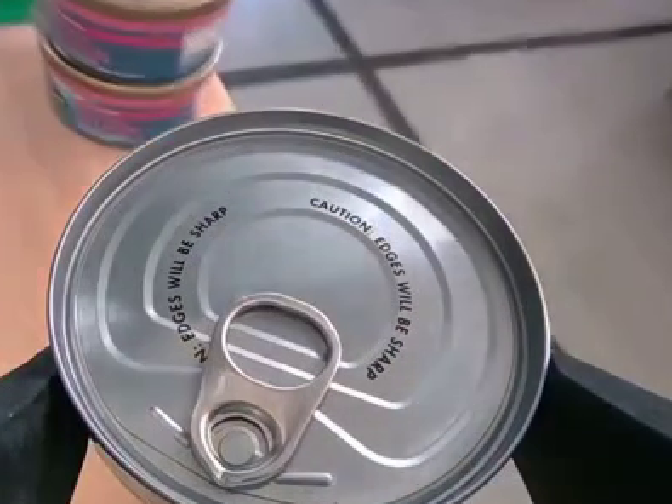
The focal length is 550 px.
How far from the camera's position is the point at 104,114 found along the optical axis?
0.803 feet

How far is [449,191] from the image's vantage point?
11.0cm

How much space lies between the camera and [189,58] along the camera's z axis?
0.241 metres

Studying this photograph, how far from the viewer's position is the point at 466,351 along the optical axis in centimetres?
9.5

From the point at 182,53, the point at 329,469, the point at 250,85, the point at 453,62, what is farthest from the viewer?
the point at 453,62

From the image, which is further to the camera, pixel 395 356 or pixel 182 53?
pixel 182 53

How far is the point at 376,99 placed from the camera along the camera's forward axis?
6.259 feet

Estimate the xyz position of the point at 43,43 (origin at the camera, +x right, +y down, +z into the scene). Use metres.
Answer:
(-0.130, -0.093, 0.232)

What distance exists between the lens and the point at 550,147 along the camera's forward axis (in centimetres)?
208.9

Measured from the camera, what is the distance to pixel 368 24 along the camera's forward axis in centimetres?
211.3

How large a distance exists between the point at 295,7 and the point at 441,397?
7.045 ft

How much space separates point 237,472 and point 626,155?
2.413 meters

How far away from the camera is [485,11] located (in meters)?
2.433

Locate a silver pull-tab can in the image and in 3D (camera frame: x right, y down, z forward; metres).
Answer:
(298, 309), at (-0.006, 0.010, 0.092)

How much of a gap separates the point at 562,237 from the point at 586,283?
0.163 metres

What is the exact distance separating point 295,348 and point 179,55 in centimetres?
18.6

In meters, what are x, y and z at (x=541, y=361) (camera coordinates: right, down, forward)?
(0.033, 0.018, 0.094)

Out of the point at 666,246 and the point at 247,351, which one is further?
the point at 666,246
